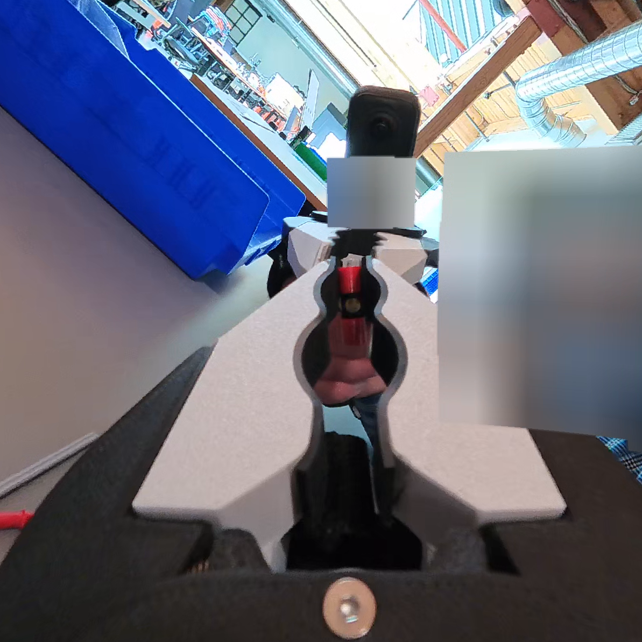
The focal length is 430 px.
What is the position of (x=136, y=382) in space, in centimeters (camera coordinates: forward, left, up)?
(24.8, 10.0, -3.3)

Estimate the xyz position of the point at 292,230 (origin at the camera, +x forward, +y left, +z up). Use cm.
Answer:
(21.5, 1.3, 4.6)

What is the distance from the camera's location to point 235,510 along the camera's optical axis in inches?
2.58

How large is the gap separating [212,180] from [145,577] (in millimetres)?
333

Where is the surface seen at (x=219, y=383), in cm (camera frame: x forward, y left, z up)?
(8.8, 2.0, -1.2)

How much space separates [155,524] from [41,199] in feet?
1.045

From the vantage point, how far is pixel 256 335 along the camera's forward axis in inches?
3.91

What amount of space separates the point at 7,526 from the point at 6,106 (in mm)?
352

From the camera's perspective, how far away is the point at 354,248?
254 mm

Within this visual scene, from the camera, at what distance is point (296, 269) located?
0.189 m

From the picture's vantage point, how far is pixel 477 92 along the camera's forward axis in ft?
12.108

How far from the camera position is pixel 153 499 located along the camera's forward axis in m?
0.068

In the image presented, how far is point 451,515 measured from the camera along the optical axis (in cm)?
6.4

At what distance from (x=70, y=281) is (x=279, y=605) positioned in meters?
0.269

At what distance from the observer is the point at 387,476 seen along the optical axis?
2.89 inches

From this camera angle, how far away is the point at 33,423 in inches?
7.42
